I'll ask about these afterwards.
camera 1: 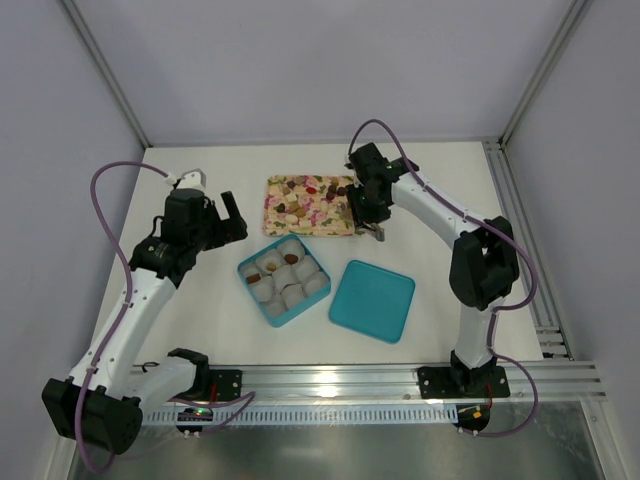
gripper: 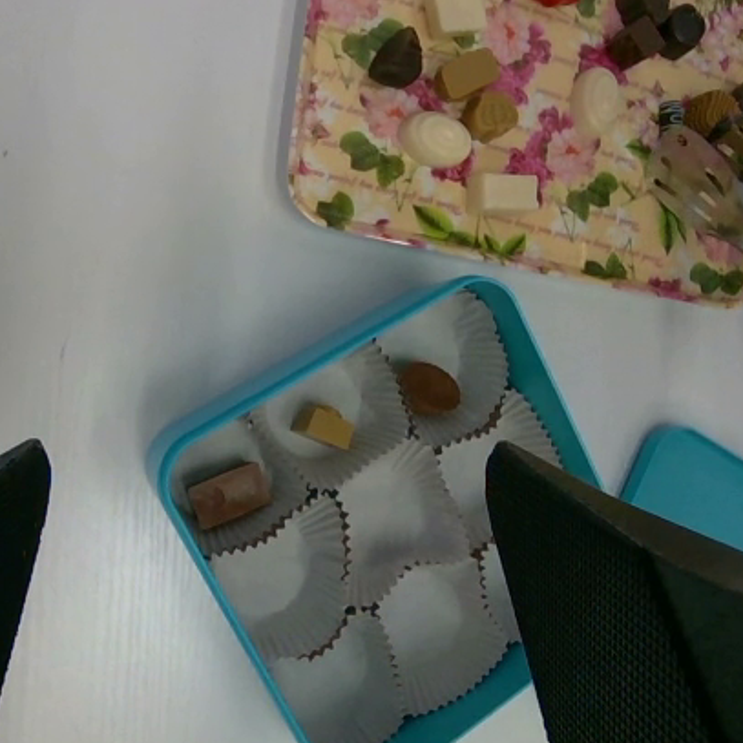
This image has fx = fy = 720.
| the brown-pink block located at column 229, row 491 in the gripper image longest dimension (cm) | 3.8 |
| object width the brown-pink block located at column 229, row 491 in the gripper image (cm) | 2.2 |
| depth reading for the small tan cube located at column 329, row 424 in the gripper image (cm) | 34.1 |
